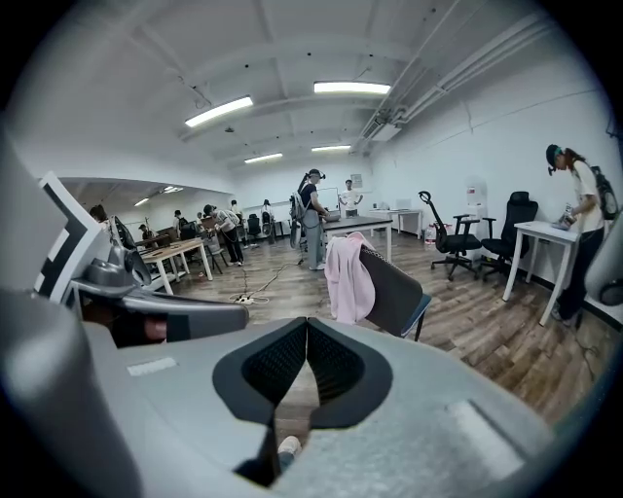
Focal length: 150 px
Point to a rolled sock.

This photo doesn't show any rolled sock.

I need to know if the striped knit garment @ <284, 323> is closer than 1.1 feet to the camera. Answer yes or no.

I don't see any striped knit garment in this image.

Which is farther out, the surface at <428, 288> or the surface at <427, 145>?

The surface at <427, 145>, it's more distant.

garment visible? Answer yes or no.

yes

